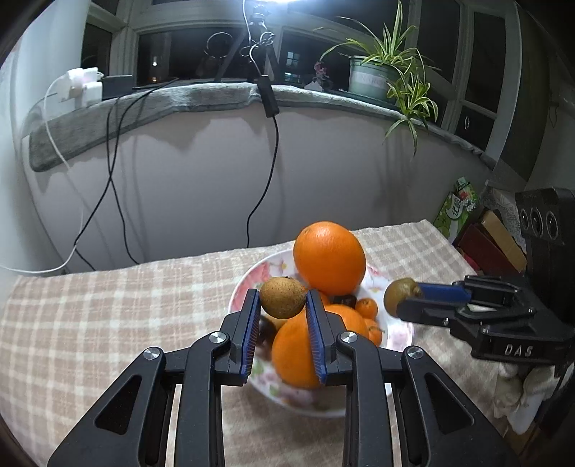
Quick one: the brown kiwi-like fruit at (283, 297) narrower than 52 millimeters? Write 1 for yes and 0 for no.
1
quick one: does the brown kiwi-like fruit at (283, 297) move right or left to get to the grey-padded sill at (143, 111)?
Left.
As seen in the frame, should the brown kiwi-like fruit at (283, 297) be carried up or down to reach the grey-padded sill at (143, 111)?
Up.
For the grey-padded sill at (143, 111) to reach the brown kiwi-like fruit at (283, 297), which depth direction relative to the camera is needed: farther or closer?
Closer.
